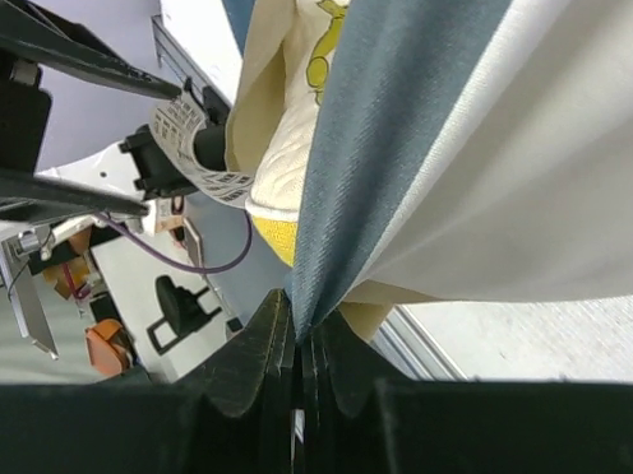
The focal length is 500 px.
Q1. distance camera pixel <232, 298>
Tell me briefly.
A1. 39.4 inches, roughly.

Q2. Pixel <276, 390> and pixel <232, 298>: distance? Tell me briefly.
A2. The distance is about 37.0 inches.

Q3. So how far away from us is pixel <141, 57> in this picture? Tell me briefly.
A3. 32.6 inches or so.

Q4. Range to pixel <276, 390>? Tell me briefly.
A4. It's 3.2 inches away.

Q5. Pick the nearer of pixel <245, 228> and pixel <56, 377>. Tell me briefly.
A5. Pixel <245, 228> is nearer the lens.

Q6. What depth would a depth sensor at the camera report for pixel <129, 316>? Tell me briefly.
A6. 105.2 inches or so.

